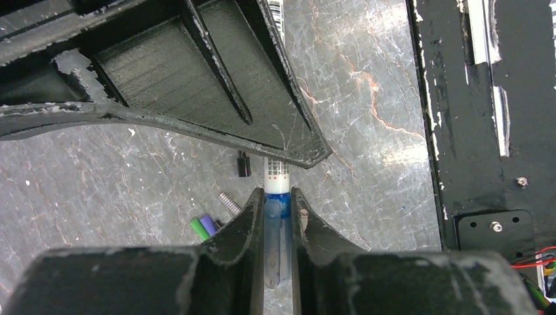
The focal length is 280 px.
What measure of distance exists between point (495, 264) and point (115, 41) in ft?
0.35

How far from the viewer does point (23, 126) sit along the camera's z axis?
0.08 m

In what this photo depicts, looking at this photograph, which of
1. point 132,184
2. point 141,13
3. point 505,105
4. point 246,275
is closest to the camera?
point 246,275

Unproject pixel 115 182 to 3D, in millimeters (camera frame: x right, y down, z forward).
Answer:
(-231, 34, 390)

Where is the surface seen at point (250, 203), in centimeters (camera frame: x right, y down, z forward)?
(-1.3, 1.9, 11.8)

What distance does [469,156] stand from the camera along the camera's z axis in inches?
11.70

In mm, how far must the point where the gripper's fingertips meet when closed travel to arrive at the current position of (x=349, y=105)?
195

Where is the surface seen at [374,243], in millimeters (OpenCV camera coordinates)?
(110, 101, 336)

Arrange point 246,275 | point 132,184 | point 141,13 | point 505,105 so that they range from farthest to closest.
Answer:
point 132,184
point 505,105
point 141,13
point 246,275

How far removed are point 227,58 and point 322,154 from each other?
0.05 metres

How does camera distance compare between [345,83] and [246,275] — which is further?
[345,83]

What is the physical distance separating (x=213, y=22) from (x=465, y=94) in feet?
0.93

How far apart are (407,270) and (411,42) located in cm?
31.1

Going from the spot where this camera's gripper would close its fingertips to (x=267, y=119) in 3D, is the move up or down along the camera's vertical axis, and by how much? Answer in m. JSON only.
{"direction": "up", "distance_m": 0.034}

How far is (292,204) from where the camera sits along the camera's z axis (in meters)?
0.12

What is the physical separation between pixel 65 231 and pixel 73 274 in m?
0.50

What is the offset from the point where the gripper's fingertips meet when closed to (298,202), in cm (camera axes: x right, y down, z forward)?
(0.9, 0.0, -3.2)

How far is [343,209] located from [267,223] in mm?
231

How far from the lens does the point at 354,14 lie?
0.29 metres

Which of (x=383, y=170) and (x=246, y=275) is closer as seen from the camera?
(x=246, y=275)

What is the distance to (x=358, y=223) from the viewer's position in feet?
1.10

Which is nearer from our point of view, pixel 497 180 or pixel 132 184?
pixel 497 180

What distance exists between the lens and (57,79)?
0.08 meters

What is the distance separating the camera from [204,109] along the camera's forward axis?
10.1cm

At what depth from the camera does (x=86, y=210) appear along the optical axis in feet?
1.34

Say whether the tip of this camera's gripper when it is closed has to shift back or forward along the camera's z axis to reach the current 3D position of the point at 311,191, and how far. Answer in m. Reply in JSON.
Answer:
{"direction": "forward", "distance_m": 0.189}

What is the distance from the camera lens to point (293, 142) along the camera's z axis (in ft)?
0.38
